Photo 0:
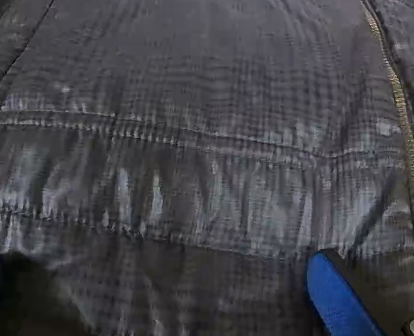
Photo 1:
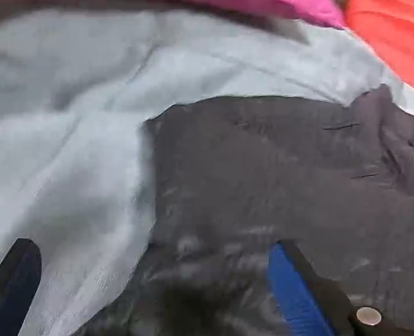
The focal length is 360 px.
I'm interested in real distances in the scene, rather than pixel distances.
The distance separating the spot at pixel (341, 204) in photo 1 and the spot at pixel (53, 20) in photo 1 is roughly 0.330 m.
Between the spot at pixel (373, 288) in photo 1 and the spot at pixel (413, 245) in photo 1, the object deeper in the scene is the spot at pixel (413, 245) in photo 1.
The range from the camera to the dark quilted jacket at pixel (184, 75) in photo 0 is 0.126 m.
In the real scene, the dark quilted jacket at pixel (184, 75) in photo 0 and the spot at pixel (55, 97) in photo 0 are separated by 0.047 m, point to point.
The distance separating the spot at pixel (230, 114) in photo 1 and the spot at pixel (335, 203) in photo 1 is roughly 0.120 m.
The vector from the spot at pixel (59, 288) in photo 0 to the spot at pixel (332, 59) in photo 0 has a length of 0.128 m.
